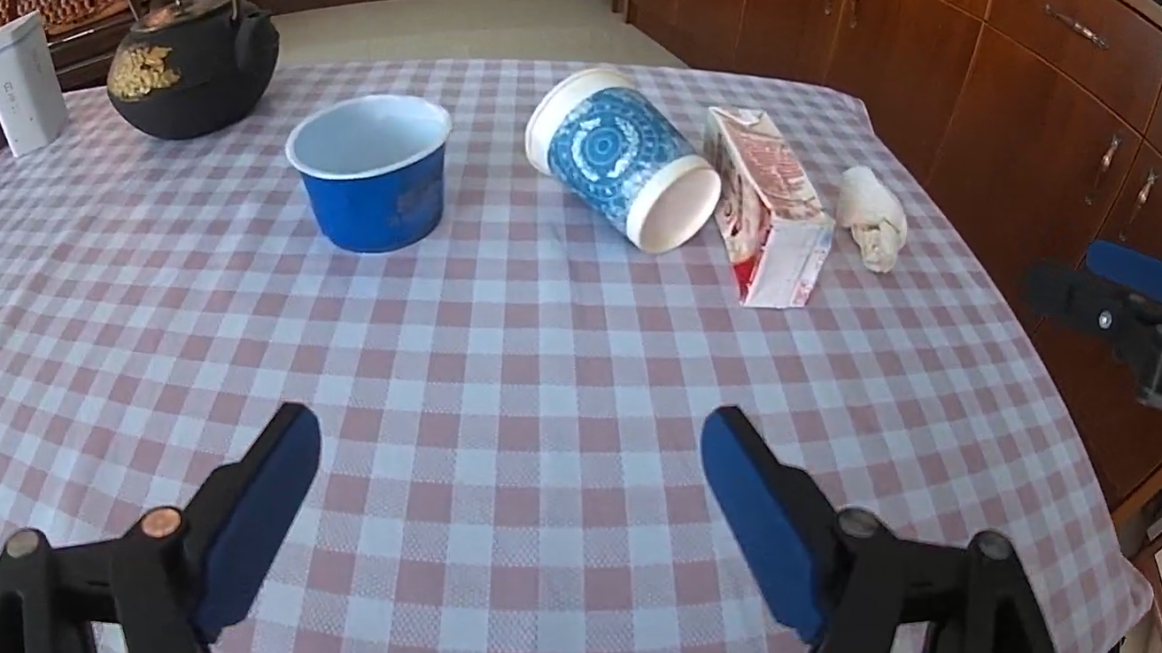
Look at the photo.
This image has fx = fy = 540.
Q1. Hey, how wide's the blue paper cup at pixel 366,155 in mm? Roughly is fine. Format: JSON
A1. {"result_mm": 66}

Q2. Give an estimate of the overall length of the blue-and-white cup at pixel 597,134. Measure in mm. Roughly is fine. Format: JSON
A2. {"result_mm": 102}

